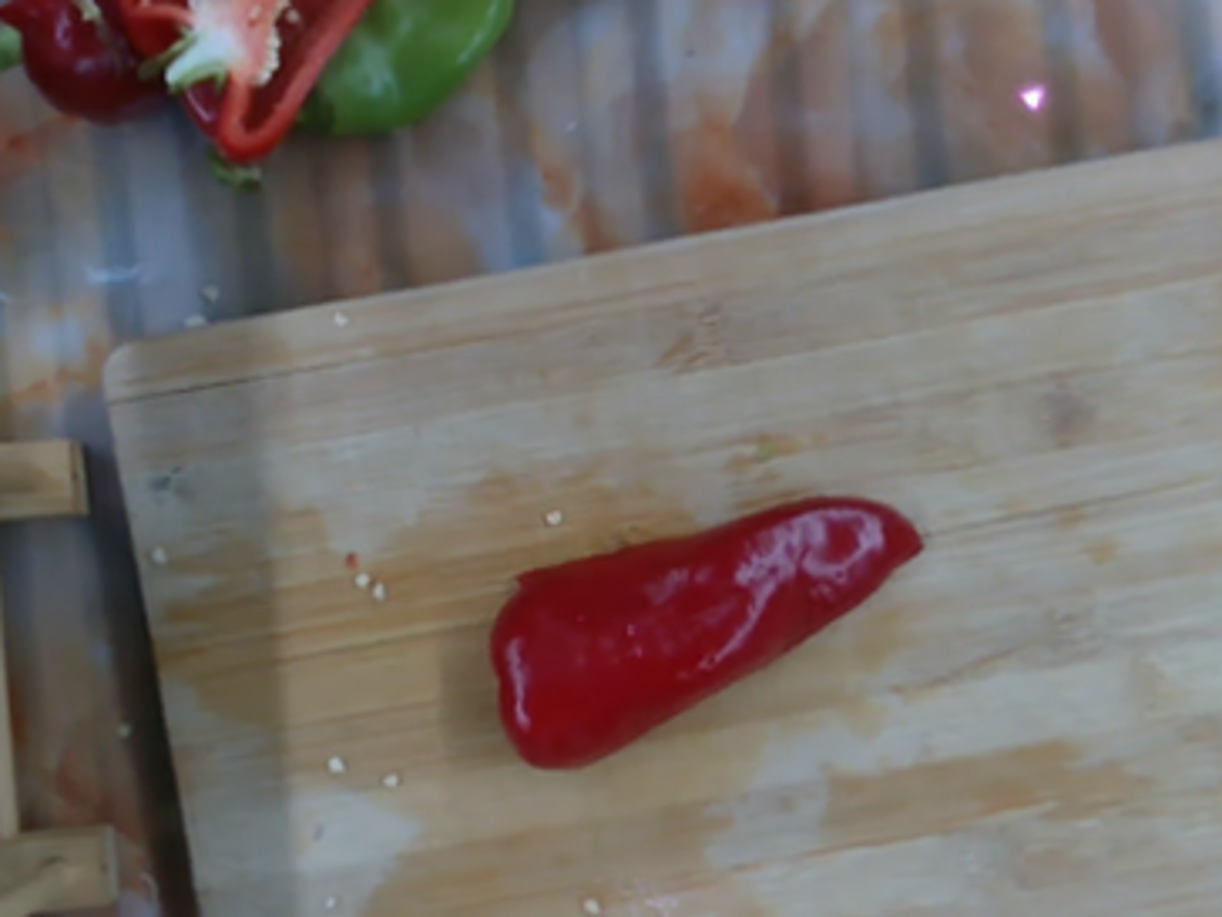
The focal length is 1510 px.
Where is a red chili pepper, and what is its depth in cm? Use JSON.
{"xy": [632, 629], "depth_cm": 41.3}
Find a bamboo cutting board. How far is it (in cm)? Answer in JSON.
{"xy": [1028, 814], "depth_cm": 43.2}
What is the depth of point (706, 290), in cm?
43.2
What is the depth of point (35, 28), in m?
0.41
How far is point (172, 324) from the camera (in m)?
0.45
